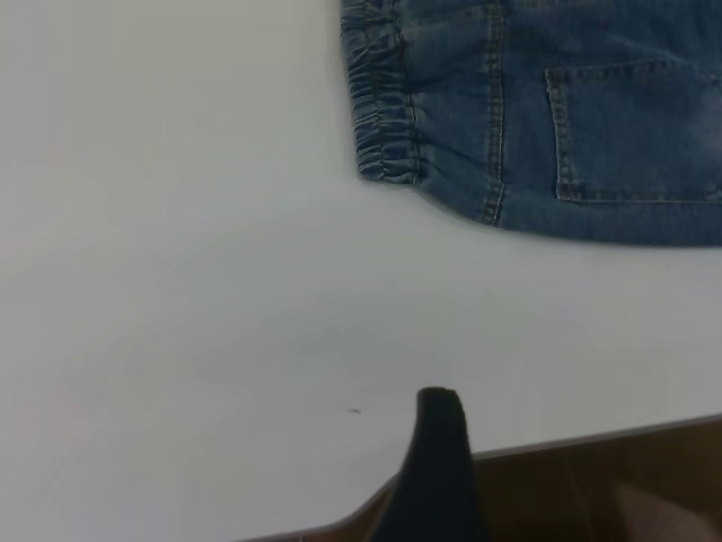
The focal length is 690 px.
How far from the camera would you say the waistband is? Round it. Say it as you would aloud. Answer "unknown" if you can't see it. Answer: Forty-eight centimetres.
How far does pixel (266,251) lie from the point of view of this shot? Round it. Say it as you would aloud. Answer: Forty-six centimetres.
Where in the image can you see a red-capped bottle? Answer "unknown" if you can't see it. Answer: unknown
